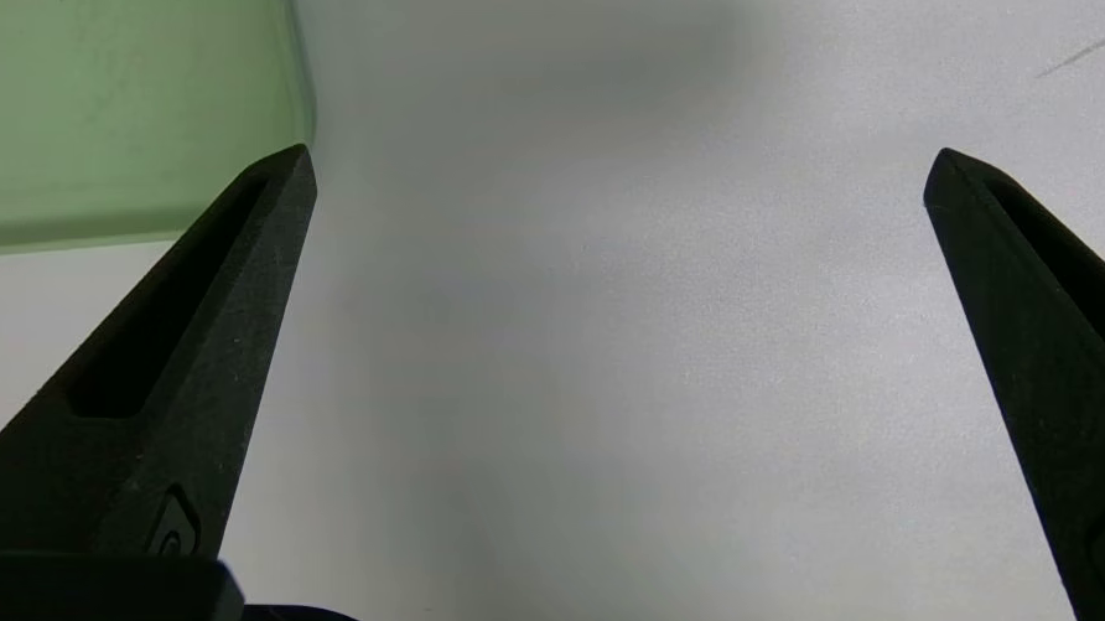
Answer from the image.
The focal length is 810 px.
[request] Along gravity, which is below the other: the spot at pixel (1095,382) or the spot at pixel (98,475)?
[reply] the spot at pixel (1095,382)
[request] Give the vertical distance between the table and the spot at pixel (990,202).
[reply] about 10.9 centimeters
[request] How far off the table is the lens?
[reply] about 21.6 centimeters
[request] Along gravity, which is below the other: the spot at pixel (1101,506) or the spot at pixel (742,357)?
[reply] the spot at pixel (742,357)
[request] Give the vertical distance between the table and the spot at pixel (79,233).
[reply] about 0.0 centimeters
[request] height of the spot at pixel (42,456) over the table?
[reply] about 16.5 centimeters
